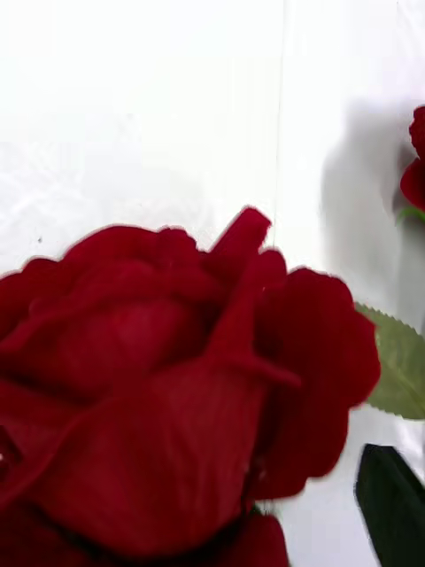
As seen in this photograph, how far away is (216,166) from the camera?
123 mm

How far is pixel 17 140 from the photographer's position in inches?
4.19

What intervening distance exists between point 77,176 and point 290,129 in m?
0.079

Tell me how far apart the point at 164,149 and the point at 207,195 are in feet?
0.070

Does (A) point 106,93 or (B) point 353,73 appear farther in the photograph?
(B) point 353,73

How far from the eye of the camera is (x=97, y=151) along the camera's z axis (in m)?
0.113

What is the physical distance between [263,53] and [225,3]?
0.022 meters

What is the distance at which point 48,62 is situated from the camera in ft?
0.358

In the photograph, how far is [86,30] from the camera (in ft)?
0.369

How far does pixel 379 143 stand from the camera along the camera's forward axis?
0.141 m

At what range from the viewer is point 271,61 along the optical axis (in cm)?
12.9

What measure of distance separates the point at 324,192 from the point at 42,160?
100 mm

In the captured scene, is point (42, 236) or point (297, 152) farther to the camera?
point (297, 152)

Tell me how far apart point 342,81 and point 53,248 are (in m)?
0.126

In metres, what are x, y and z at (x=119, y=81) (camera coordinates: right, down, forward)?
(-0.031, -0.068, 0.115)

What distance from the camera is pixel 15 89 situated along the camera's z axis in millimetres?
107

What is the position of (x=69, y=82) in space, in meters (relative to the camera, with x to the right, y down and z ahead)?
(-0.045, -0.065, 0.111)

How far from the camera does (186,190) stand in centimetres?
12.0

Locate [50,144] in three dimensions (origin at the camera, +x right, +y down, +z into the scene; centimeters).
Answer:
(-5.0, -4.4, 10.9)

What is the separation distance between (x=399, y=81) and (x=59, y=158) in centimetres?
13.9
